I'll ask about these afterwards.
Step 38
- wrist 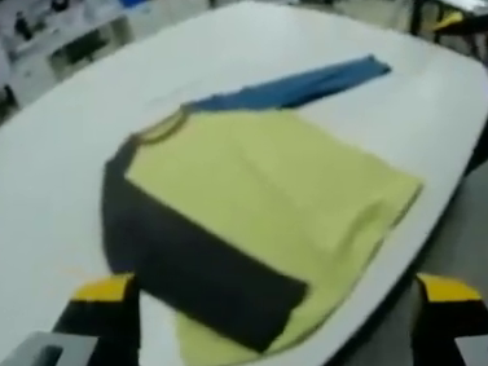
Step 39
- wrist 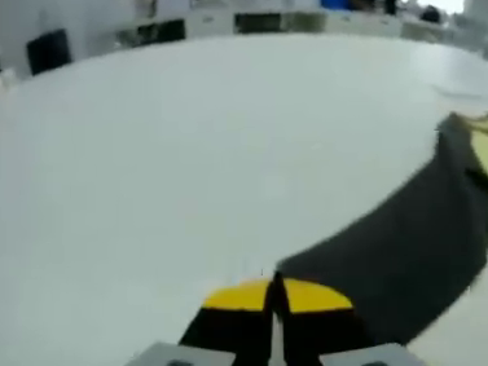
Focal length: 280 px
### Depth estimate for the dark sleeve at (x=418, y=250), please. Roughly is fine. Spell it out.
Seventeen centimetres

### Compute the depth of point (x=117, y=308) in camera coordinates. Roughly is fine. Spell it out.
Seventeen centimetres

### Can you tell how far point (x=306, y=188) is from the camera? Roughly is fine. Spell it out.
Twenty-five centimetres

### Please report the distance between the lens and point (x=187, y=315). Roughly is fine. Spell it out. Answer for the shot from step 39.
Sixteen centimetres

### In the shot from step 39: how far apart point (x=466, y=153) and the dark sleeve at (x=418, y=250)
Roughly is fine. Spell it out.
Twenty centimetres

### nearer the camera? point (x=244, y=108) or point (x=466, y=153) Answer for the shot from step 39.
Point (x=466, y=153)

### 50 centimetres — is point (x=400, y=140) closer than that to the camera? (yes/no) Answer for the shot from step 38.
Yes

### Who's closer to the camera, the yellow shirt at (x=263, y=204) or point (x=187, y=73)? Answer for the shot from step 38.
The yellow shirt at (x=263, y=204)

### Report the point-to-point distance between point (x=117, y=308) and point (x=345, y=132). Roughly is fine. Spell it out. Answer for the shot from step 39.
Thirty-one centimetres

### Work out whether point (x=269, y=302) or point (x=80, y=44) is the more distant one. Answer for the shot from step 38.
Point (x=80, y=44)

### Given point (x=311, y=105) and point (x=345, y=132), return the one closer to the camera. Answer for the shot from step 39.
Point (x=345, y=132)

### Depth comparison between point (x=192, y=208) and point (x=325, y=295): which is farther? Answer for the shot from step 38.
Point (x=192, y=208)

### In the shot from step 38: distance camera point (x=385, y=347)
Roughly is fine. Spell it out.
Twenty-one centimetres

